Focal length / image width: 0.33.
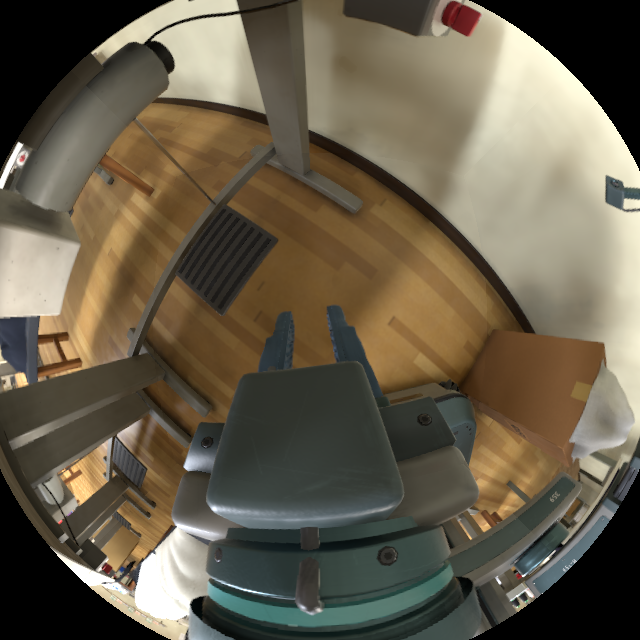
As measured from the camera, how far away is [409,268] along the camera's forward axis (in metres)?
0.678

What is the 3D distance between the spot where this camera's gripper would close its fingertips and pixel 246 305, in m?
0.563

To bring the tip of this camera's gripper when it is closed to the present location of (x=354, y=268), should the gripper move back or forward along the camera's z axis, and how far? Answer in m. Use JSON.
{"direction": "forward", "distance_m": 0.508}

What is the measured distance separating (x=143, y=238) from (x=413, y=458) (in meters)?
1.085

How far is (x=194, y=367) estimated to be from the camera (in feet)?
2.244

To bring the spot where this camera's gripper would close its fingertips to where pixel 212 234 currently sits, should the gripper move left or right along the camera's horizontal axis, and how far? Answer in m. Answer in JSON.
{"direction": "left", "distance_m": 0.301}

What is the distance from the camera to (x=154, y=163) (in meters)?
0.642

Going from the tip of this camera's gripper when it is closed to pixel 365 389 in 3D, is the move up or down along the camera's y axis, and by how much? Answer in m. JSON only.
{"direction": "down", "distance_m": 0.016}

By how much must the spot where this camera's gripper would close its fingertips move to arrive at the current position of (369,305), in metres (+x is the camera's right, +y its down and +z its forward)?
(0.169, -0.046, 0.513)

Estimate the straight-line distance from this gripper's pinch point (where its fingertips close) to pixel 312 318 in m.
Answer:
0.513

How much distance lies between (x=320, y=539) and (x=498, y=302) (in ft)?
3.350

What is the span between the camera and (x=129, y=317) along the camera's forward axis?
67.3 cm

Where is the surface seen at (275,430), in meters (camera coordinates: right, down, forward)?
(-0.008, 0.020, 0.034)

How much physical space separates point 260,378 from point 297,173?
0.770 m

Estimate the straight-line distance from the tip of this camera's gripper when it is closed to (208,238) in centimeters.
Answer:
52.9

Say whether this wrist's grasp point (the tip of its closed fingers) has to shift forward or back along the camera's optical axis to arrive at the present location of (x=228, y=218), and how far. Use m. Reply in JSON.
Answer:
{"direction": "forward", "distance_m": 0.351}

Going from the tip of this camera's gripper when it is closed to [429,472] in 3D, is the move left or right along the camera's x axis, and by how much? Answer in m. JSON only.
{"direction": "right", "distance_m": 0.034}

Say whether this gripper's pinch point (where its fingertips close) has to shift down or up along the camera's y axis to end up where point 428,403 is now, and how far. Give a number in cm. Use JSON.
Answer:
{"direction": "down", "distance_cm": 2.8}

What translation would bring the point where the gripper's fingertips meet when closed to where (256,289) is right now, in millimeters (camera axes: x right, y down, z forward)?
(-202, -99, 507)

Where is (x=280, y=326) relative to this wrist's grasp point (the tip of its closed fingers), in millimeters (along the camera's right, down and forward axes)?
(-19, 6, -27)
